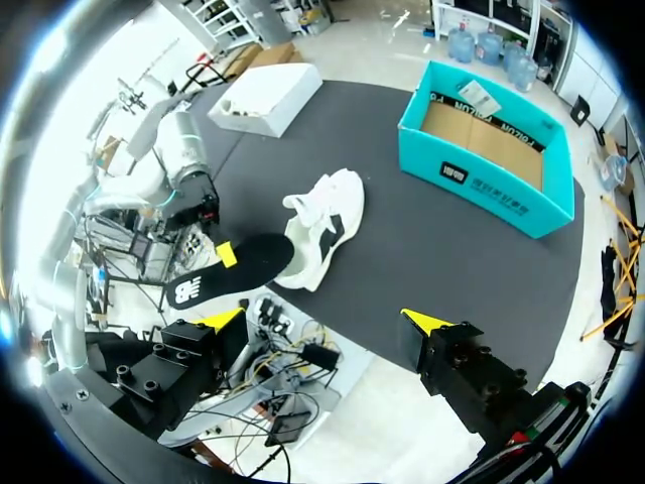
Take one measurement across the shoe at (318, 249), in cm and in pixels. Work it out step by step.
Actual size ≈ 25.0 cm
Edge pixels: (314, 291), (326, 176)
Size in the image = sqrt((326 - 314)^2 + (291 - 176)^2) = 116 px
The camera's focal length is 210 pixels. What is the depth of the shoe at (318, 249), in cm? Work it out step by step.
Depth = focal length * actual size / size in the image = 210 * 25.0 / 116 = 45.3 cm
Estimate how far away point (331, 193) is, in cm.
43.0
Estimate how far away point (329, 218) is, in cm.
41.8
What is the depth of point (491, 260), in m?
0.362
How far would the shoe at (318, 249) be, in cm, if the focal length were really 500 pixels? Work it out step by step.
Depth = focal length * actual size / size in the image = 500 * 25.0 / 116 = 107.8 cm
